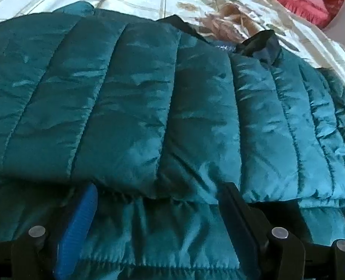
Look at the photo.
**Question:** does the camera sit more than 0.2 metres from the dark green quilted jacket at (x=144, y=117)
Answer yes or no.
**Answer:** no

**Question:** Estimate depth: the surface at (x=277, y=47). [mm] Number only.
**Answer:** 281

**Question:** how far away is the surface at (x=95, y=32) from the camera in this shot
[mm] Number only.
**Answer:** 172

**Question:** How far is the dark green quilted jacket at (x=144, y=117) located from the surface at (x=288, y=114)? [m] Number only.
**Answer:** 0.118

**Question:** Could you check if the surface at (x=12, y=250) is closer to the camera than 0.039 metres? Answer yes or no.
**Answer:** no

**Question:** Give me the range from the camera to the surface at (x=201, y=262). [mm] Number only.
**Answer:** 118

